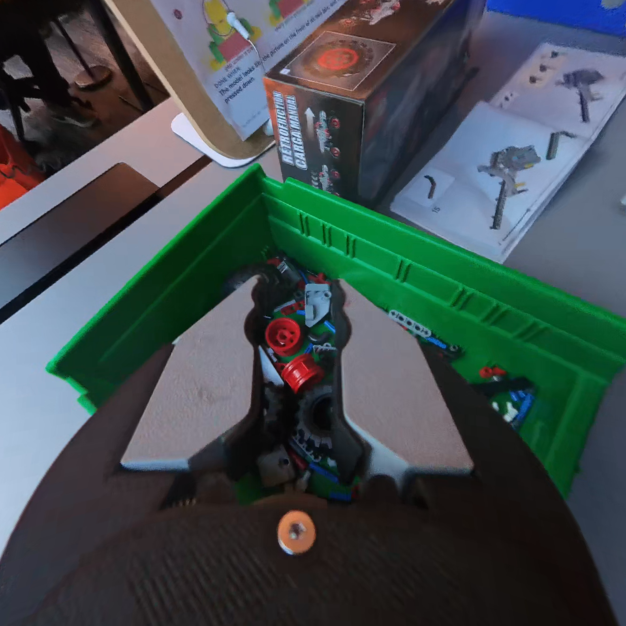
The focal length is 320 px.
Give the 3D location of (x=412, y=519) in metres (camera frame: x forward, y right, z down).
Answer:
(0.052, 0.016, 0.033)

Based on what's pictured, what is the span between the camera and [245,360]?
0.088m

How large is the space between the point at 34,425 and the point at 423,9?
49.7cm

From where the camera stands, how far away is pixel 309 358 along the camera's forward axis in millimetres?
260

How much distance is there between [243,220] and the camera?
0.898 ft

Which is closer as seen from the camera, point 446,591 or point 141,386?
point 446,591

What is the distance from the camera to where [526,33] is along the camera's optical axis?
488 millimetres

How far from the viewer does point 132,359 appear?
0.239 m

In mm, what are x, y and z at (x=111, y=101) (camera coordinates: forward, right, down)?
(1860, -1222, -1278)

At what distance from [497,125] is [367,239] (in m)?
0.263

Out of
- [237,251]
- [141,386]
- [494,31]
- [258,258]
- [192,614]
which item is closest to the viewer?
[192,614]

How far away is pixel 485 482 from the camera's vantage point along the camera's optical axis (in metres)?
0.062

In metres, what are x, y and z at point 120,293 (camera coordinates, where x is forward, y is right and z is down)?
(0.213, -0.133, -0.014)

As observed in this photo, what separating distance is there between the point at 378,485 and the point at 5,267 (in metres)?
0.494

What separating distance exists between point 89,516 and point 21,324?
1.269 ft

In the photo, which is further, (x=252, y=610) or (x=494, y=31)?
(x=494, y=31)

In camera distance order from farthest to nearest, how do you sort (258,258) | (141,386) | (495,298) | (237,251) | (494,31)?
1. (494,31)
2. (258,258)
3. (237,251)
4. (495,298)
5. (141,386)

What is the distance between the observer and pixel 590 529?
0.731ft

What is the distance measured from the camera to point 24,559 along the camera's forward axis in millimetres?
48

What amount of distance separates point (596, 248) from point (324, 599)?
1.307 ft

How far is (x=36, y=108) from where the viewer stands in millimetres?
1872

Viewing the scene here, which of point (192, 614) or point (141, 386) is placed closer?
point (192, 614)

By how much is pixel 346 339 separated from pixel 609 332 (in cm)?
17.9
